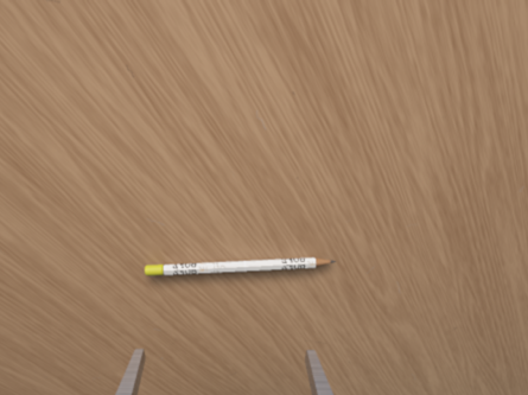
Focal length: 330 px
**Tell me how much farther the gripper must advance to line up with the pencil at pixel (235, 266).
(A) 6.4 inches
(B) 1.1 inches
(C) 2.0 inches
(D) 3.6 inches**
D

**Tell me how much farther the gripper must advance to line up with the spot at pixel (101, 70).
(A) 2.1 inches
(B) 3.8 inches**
B

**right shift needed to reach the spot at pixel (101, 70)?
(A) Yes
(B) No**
B

